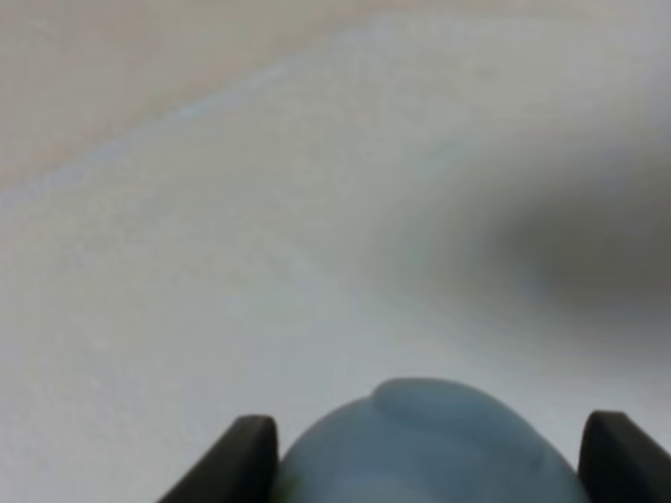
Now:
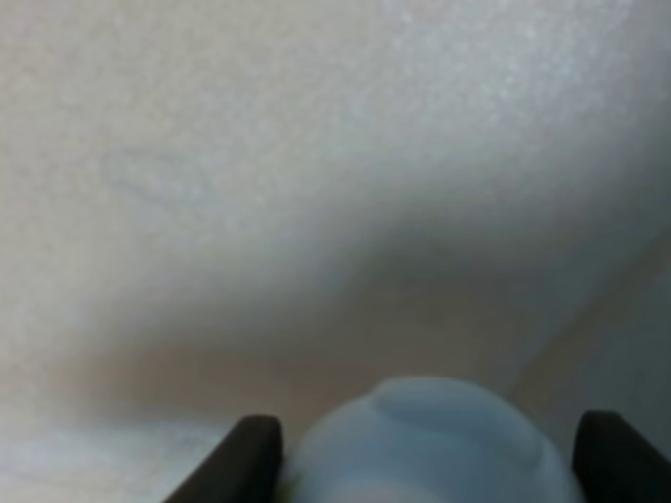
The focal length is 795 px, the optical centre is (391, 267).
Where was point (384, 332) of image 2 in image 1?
out of view
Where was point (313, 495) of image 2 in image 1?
moved
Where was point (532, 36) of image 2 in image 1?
out of view
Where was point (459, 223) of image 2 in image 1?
out of view
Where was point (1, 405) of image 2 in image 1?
out of view
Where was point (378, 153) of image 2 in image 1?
out of view
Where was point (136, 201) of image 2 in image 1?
out of view
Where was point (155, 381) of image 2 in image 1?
out of view
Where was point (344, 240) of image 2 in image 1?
out of view
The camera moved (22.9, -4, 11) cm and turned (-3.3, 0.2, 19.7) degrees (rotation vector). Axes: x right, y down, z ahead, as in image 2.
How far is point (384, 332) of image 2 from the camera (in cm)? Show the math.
Match in image 1: out of view, so can't triangulate
Depth ~ 14.0 cm
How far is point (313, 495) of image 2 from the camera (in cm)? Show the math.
Match in image 1: it moved, so can't triangulate
Depth ~ 10.4 cm
